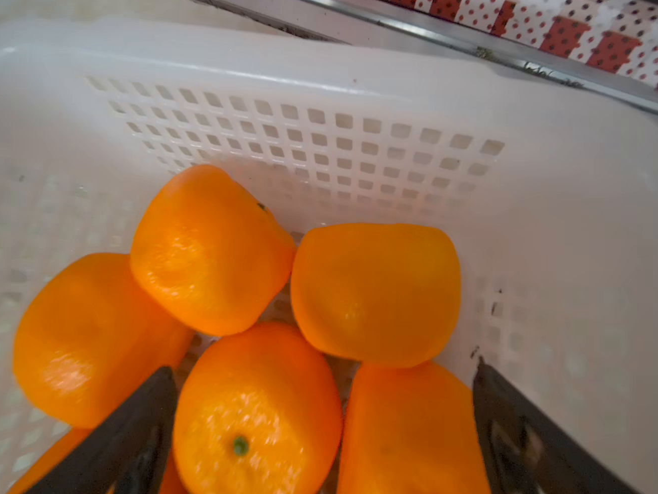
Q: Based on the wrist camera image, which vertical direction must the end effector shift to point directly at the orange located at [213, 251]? up
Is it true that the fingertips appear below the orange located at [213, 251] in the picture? yes
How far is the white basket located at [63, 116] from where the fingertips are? 16.6 cm
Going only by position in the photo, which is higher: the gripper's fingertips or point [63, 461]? the gripper's fingertips
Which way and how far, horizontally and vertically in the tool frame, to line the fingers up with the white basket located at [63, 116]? left 12.5 cm / up 4.8 cm
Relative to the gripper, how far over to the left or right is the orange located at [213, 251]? left 4.2 cm
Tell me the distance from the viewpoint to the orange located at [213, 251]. 13.2 cm
